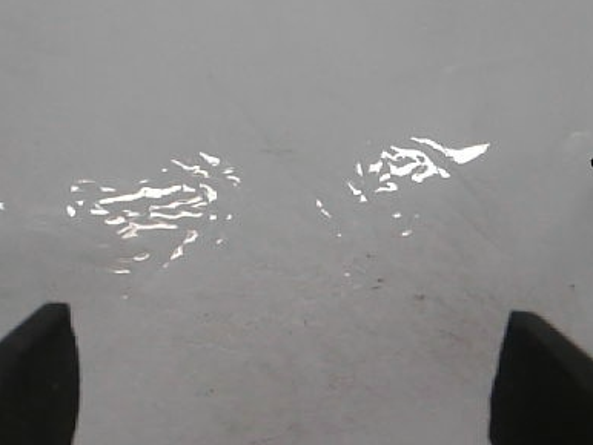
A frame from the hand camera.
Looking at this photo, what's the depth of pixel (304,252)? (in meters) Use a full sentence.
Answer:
The depth at pixel (304,252) is 0.25 m.
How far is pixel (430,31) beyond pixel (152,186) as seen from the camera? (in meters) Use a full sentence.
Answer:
The distance from the camera to pixel (430,31) exceeds that to pixel (152,186) by 0.04 m.
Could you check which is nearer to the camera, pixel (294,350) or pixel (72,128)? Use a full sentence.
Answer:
Between pixel (294,350) and pixel (72,128), the one more in the foreground is pixel (72,128).
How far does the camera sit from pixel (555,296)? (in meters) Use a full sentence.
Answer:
From the viewpoint of this photo, pixel (555,296) is 0.31 m away.
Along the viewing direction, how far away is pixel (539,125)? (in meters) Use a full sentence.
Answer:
The photo places pixel (539,125) at a depth of 0.30 m.
